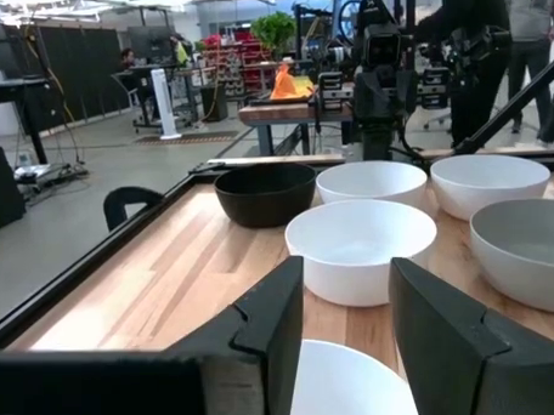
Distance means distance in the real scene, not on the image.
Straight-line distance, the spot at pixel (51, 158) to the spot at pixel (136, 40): 1.83 m.
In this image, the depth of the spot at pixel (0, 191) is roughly 3.21 m.
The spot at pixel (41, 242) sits 2.91 m from the camera.
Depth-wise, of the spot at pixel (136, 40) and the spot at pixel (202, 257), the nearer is the spot at pixel (202, 257).
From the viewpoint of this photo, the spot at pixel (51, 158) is 4.74 m away.
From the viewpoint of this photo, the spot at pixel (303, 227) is 0.46 m away.
